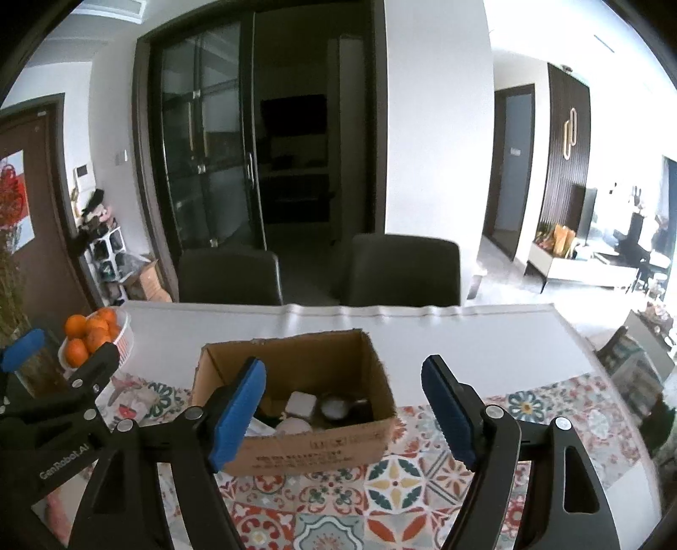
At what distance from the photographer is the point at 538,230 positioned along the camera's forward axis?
2.057 metres

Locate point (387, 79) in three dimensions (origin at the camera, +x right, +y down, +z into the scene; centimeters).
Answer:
(22.2, -104.5, 96.1)

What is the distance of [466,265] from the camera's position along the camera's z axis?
152.1 centimetres

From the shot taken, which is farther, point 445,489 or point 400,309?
point 400,309

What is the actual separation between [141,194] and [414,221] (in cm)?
176.4

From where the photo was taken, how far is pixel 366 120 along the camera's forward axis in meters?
1.261

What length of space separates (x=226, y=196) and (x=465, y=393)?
1.671m

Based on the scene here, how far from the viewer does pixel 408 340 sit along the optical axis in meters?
0.559

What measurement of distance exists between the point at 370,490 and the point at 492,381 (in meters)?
0.318

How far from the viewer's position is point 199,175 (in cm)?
135.1

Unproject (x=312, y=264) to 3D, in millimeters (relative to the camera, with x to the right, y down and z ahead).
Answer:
(-282, -255, 2442)

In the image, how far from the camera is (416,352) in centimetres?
52.6

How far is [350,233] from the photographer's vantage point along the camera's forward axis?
165.7 centimetres

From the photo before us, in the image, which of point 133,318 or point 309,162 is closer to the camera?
point 133,318

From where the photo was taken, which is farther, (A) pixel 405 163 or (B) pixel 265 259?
(A) pixel 405 163

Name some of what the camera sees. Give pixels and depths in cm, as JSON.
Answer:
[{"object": "cardboard box", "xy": [321, 444], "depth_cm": 24.4}, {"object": "counter", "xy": [466, 334], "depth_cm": 56.1}]

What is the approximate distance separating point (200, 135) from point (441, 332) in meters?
1.642

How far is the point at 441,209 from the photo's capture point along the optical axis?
52.53 inches
